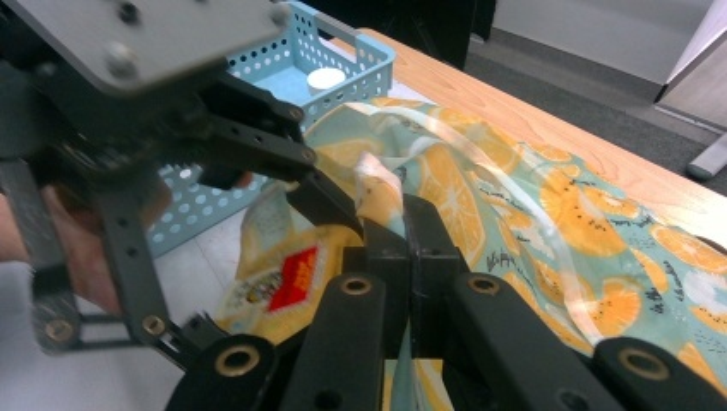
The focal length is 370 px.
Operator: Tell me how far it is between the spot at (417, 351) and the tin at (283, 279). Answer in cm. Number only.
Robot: 9.2
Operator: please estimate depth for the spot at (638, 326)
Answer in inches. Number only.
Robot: 9.5
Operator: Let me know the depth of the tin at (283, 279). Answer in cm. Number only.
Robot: 16.3
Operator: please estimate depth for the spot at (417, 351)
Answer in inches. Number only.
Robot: 3.3
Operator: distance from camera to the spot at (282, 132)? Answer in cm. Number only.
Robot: 18.7
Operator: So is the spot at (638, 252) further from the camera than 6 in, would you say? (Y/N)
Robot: Y
